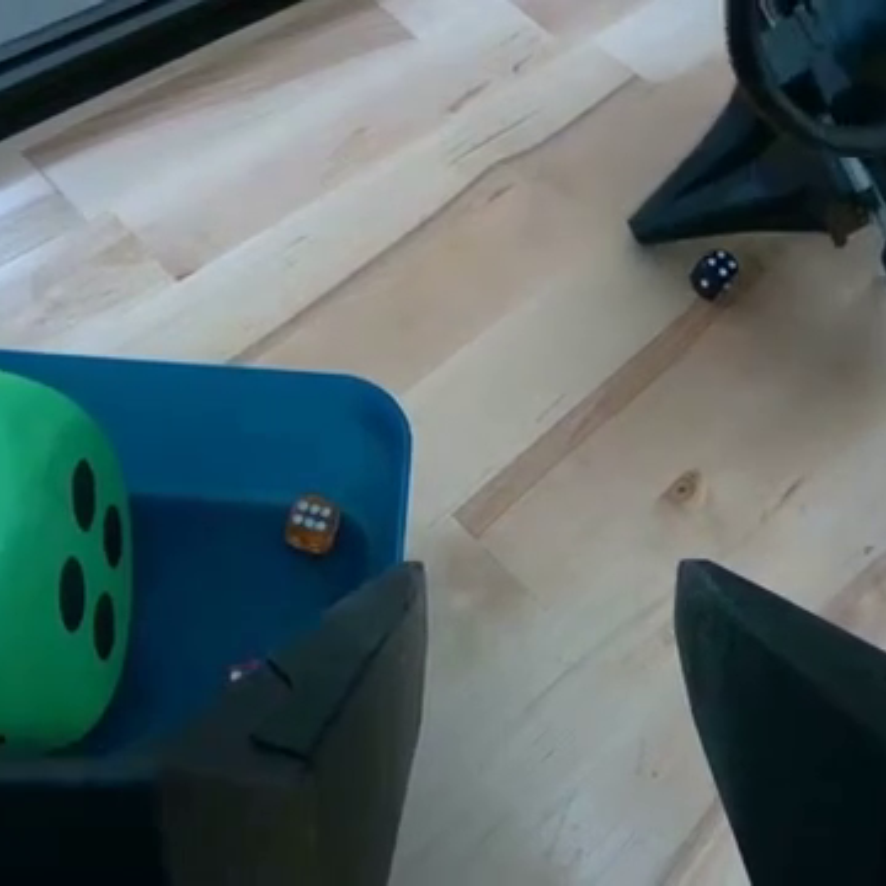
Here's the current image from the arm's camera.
From the camera's view, which way should the small black die at <714, 271> not be slid if it is meant to get closer to the tiny orange-brown die at <316, 515> sideways: left or right? right
If the photo is cropped starting at the upper edge, would the tiny orange-brown die at <316, 515> be removed before the small black die at <714, 271>? no
Would the tiny orange-brown die at <316, 515> have to shift right in the image to move horizontally toward the small black die at <714, 271>? yes
